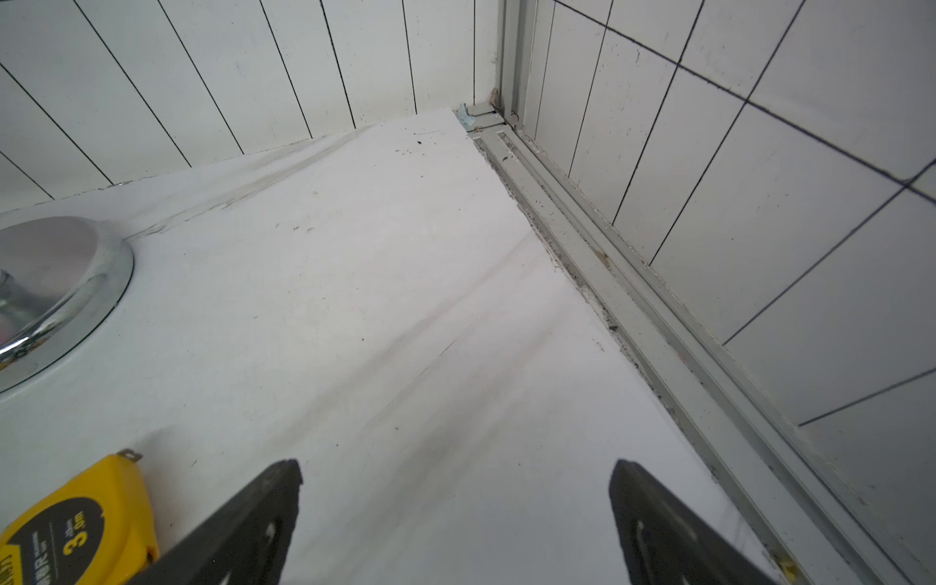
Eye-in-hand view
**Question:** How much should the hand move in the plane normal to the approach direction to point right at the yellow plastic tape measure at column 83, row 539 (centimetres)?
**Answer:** It's 16 centimetres to the left and 6 centimetres down.

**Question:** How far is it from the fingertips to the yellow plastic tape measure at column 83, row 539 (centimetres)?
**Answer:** Something like 17 centimetres.

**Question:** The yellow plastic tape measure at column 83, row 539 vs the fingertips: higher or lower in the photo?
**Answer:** In the photo, the yellow plastic tape measure at column 83, row 539 appears lower than the fingertips.

